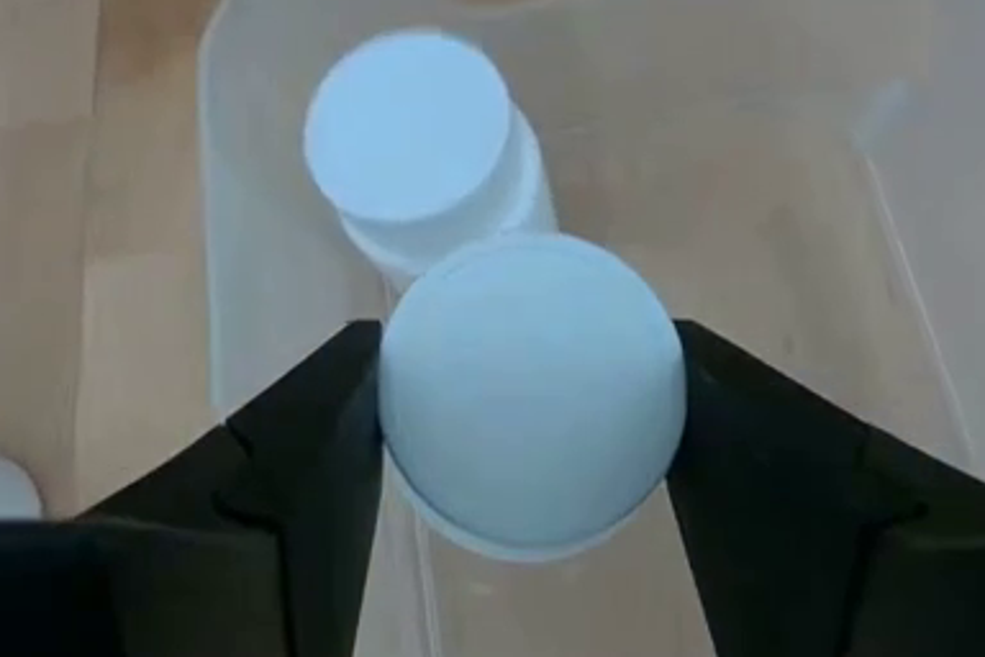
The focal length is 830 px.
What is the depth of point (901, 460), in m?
0.067
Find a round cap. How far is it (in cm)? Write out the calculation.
Location: (529, 355)
Edge pixels: (532, 234), (532, 558)
Size in the image = 558 - 234 = 324 px
Actual size ≈ 3.5 cm
Distance = focal length × actual size / size in the image = 830 × 3.5 / 324 = 9.0 cm
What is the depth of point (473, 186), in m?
0.129
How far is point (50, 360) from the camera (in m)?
0.208
